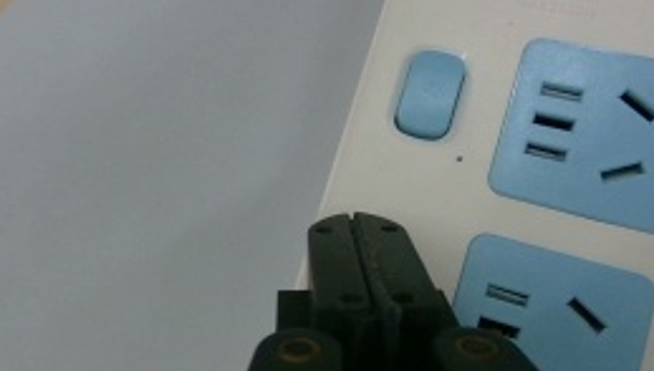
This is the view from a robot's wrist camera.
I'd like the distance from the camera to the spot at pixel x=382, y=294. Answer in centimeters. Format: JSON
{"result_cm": 7.7}
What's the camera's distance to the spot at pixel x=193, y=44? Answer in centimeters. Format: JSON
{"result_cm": 16.7}
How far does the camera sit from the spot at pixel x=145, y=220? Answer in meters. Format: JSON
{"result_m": 0.155}
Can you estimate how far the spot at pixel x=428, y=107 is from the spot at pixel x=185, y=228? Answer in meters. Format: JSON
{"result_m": 0.076}
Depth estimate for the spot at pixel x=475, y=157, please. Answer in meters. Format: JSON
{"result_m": 0.113}
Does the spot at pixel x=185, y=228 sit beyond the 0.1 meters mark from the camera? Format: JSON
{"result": true}
